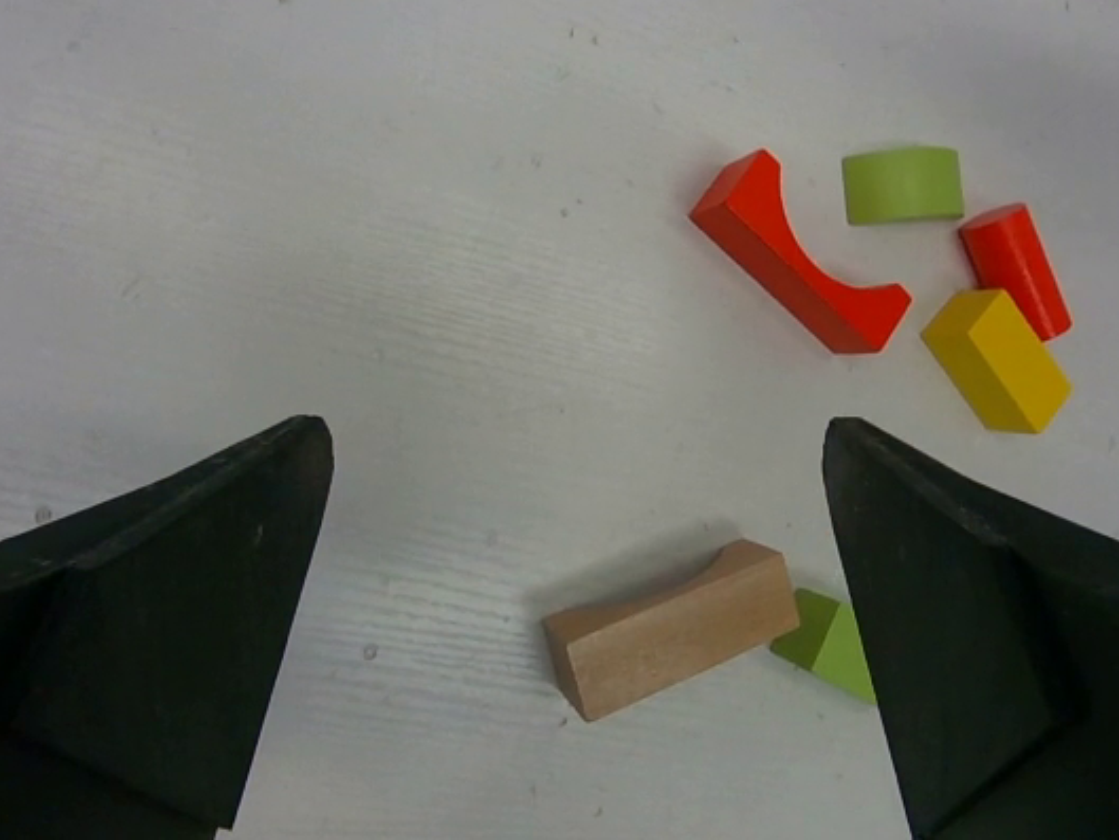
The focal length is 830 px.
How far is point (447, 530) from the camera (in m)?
0.244
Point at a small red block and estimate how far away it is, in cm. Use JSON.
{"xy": [1018, 269], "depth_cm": 30.4}
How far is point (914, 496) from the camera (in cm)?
10.7
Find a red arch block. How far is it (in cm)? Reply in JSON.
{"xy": [796, 254], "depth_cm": 26.3}
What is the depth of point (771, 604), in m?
0.258
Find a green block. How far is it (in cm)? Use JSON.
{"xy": [902, 185], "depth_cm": 29.5}
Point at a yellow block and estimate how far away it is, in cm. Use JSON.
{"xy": [997, 360], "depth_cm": 29.3}
